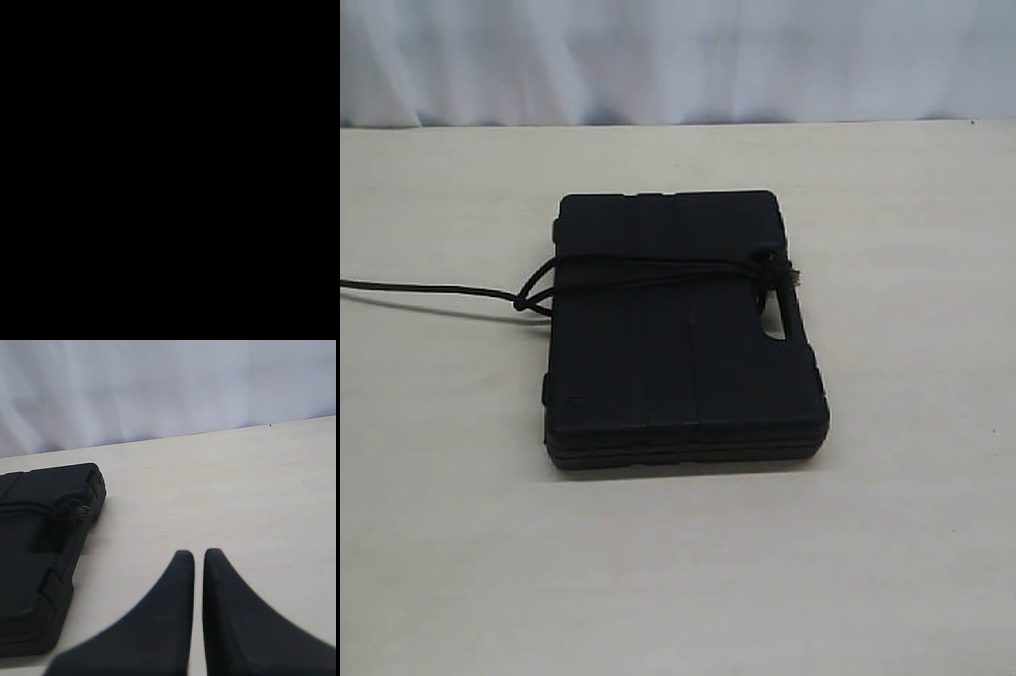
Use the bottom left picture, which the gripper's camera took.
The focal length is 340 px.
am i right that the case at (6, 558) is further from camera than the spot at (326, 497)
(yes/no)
No.
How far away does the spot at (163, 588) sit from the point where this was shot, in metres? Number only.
0.09
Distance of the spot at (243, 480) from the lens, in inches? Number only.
21
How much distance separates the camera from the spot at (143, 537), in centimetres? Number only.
46
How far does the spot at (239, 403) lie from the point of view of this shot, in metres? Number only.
0.68
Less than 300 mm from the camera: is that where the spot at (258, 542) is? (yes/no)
No.
